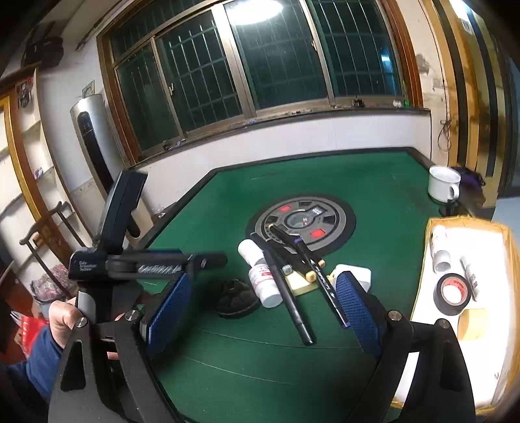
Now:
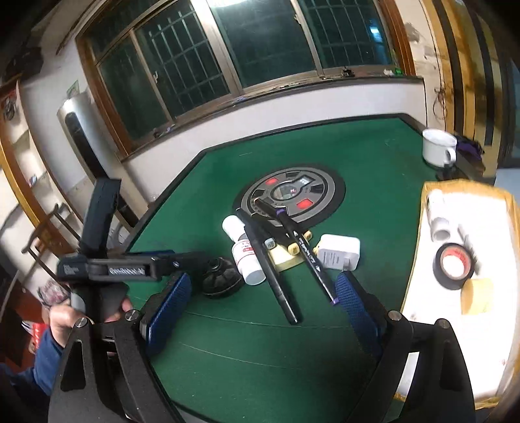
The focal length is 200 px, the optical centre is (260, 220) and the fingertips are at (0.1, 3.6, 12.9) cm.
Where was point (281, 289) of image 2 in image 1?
[297, 311]
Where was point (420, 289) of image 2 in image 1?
[422, 315]
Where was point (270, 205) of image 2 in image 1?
[284, 232]
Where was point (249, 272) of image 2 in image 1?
[267, 296]
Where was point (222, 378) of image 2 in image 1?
[236, 394]
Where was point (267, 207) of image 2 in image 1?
[281, 234]
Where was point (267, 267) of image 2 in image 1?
[284, 290]
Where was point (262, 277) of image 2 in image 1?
[279, 300]
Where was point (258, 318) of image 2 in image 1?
[273, 339]
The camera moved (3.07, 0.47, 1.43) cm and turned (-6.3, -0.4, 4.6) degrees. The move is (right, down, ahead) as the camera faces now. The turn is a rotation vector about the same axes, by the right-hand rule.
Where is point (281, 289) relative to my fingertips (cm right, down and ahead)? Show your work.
In image 1: (297, 311)
Lens distortion: too large to triangulate
Depth by eye: about 20.9 cm
Right of the camera: about 2.2 cm
Down from the camera: about 7.6 cm
Offset = (right, down, depth) - fingertips = (2.2, 7.6, 20.9) - (0.1, 3.6, 12.9) = (2.1, 4.0, 8.0) cm
Would the fingertips close on that exact spot? no
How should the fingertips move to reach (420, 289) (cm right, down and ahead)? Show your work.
In image 1: (422, 315)
Lens distortion: too large to triangulate
Depth by eye: about 15.7 cm
Right of the camera: about 17.5 cm
Down from the camera: about 7.6 cm
Offset = (right, down, depth) - fingertips = (17.5, 7.6, 15.7) - (0.1, 3.6, 12.9) = (17.4, 4.0, 2.8) cm
Would the fingertips close on that exact spot? no
